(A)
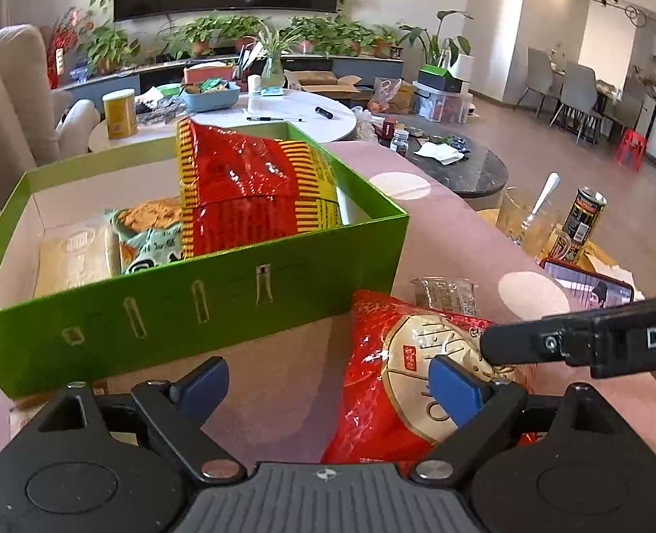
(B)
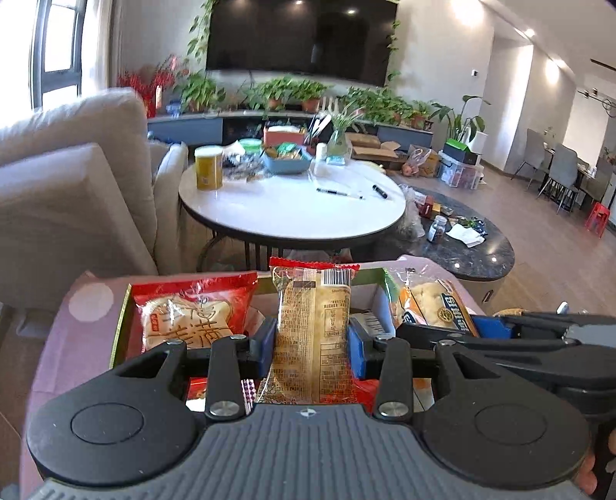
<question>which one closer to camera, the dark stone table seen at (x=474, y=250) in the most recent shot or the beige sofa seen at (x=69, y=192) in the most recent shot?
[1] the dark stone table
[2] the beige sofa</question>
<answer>[2]</answer>
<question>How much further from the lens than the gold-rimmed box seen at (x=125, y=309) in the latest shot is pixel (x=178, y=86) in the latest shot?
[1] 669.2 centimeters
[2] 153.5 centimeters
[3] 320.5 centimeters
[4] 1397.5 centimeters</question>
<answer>[2]</answer>
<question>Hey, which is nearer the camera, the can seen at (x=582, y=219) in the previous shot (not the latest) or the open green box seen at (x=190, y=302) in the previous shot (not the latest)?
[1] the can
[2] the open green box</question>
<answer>[2]</answer>
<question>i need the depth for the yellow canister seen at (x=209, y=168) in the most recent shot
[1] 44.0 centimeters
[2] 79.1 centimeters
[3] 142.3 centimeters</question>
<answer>[2]</answer>
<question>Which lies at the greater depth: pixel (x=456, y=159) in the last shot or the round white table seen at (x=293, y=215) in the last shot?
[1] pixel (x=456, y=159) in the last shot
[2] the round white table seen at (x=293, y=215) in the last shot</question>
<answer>[1]</answer>
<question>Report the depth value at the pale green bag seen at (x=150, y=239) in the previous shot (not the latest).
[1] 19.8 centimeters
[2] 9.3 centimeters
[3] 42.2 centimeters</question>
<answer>[1]</answer>
